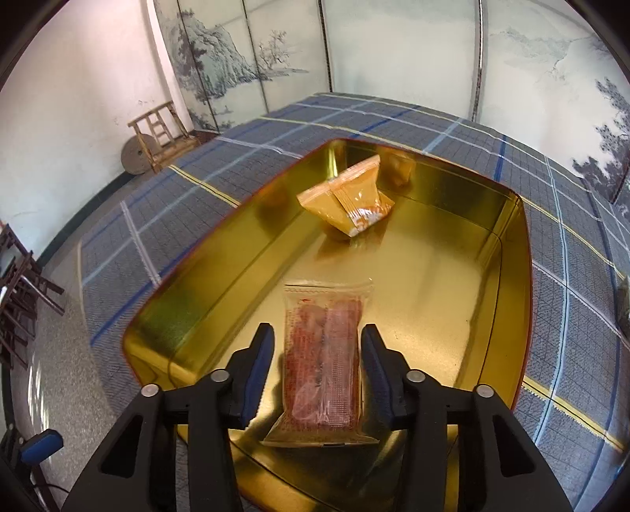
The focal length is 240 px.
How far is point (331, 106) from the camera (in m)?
0.449
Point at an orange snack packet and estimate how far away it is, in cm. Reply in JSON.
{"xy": [349, 201], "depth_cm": 17.4}
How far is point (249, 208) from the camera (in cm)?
15.9
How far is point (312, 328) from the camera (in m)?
0.119
